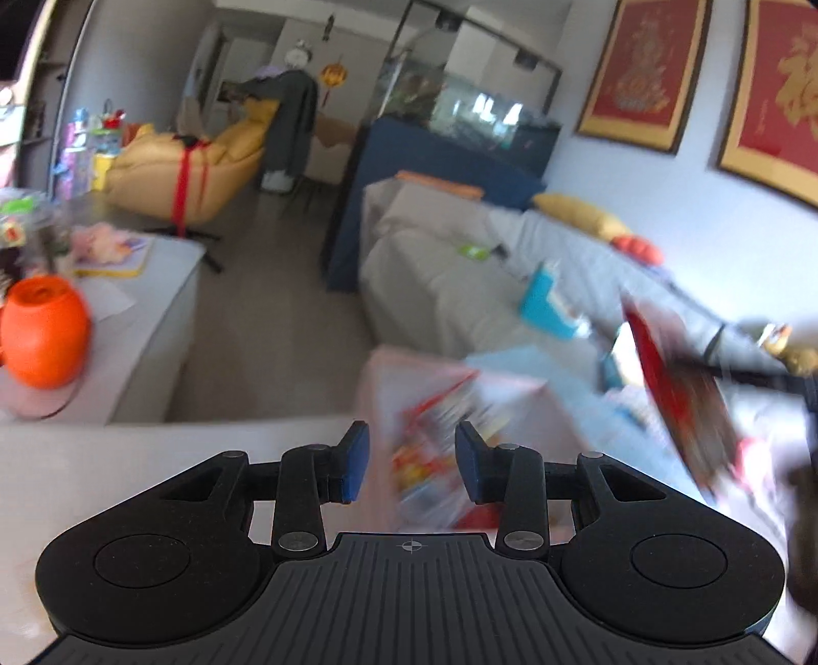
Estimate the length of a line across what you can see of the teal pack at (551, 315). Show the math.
Real size ≈ 19.0 cm
Endpoints: (531, 278), (565, 340)
Size in pixels = √((565 - 531)² + (340 - 278)²) = 71 px
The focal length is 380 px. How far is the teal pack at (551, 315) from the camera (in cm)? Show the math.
Depth = focal length × real size / size in pixels = 380 × 19.0 / 71 = 101.7 cm
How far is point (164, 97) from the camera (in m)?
3.053
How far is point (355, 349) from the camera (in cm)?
153.0
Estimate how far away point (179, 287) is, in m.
0.683
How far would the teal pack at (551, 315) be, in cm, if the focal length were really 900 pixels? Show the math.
Depth = focal length × real size / size in pixels = 900 × 19.0 / 71 = 240.8 cm
